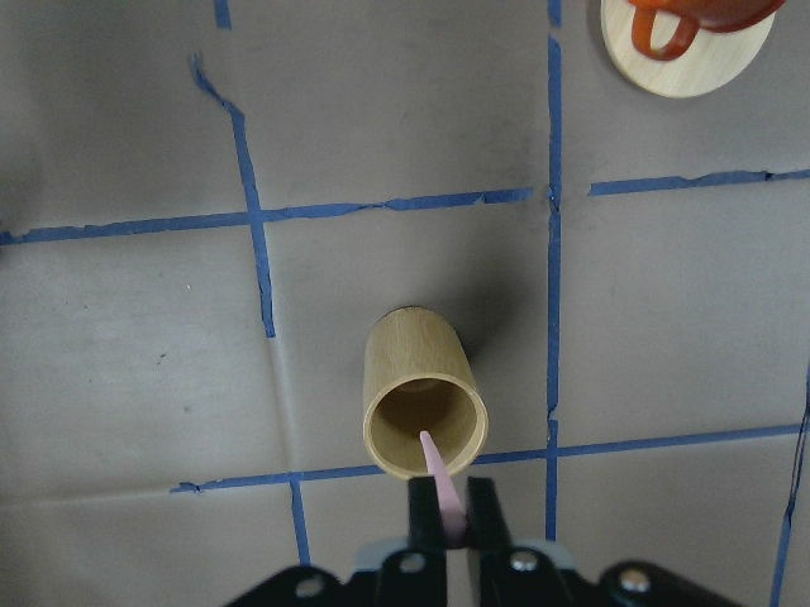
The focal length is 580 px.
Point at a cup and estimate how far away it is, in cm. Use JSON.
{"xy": [400, 369], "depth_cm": 37.9}
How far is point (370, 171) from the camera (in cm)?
45.2
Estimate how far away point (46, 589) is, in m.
0.558
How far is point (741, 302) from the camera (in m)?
0.502
